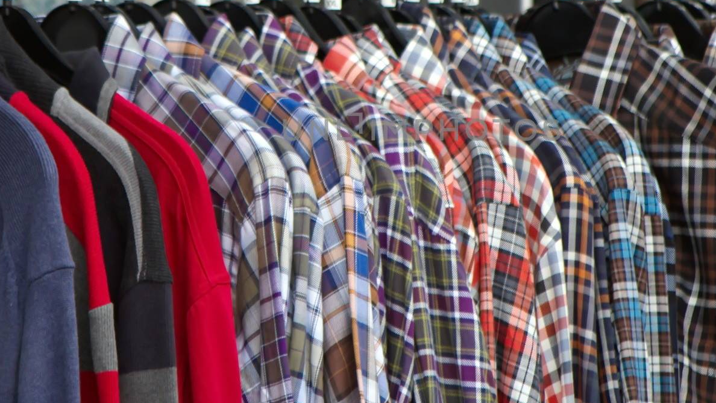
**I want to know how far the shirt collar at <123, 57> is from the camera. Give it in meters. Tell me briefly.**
The shirt collar at <123, 57> sits 1.27 metres from the camera.

